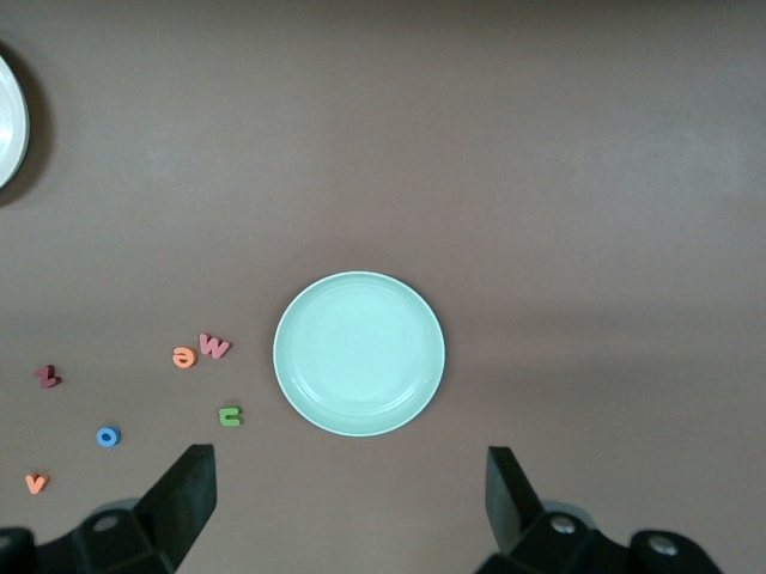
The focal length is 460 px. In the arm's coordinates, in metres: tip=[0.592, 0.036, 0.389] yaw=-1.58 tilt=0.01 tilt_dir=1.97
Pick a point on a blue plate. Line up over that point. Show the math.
Blue plate: pixel (360, 340)
Spot straight below the gripper: (376, 300)
Error right in the image ≈ -0.020 m
Error up in the image ≈ -0.048 m
Image right, in the arm's axes = (cos(yaw), sin(yaw)) = (cos(-1.58), sin(-1.58)) = (-0.009, -1.000)
Image up, in the arm's axes = (-sin(yaw), cos(yaw)) = (1.000, -0.009)
Move = error right · image right + error up · image up = -0.020 · (-0.009, -1.000) + (-0.048) · (1.000, -0.009) = (-0.048, 0.020) m
Goal = tip + move = (0.592, 0.036) + (-0.048, 0.020) = (0.544, 0.056) m
Distance to move = √((-0.048)² + 0.020²) = 0.052 m
Already lined up (within 0.02 m)? 0.052 ≥ 0.02, so no
